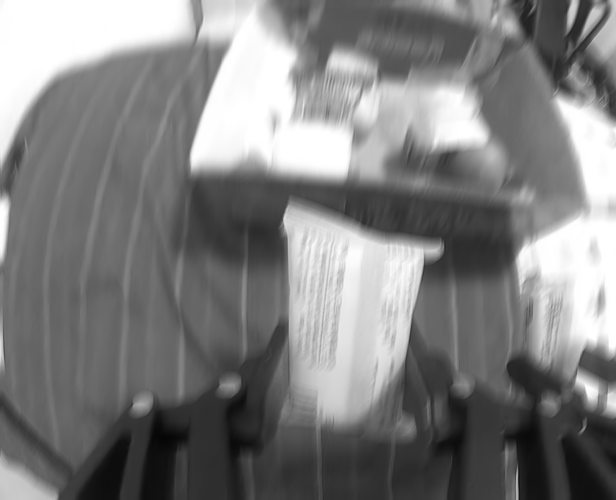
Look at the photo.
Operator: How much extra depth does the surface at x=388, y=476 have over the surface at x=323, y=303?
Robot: about 9 cm
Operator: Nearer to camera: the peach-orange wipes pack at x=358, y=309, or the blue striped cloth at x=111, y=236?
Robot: the peach-orange wipes pack
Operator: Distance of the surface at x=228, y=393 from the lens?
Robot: about 7 cm
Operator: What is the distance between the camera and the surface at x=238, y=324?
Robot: about 22 cm
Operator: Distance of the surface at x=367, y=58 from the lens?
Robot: about 31 cm
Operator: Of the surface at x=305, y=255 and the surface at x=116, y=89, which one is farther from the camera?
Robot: the surface at x=116, y=89
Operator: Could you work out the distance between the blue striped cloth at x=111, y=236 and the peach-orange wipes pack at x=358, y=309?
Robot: about 25 cm
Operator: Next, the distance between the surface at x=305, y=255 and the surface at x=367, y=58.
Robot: about 32 cm
